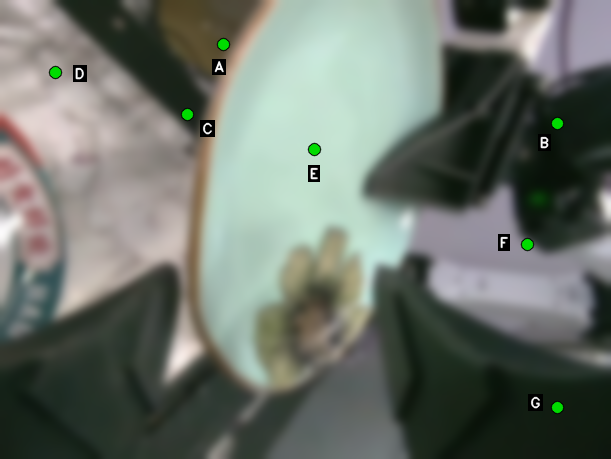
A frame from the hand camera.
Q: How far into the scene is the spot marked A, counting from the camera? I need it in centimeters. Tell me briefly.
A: I'd say 43.3 cm.
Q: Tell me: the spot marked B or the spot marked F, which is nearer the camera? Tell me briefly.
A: It's the spot marked B.
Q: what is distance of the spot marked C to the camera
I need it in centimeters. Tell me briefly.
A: Somewhere near 39.3 cm.
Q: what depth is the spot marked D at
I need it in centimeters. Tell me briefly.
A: Looks like 33.5 cm.
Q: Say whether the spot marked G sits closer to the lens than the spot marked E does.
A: yes
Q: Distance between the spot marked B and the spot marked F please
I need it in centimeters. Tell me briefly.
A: roughly 55.1 cm
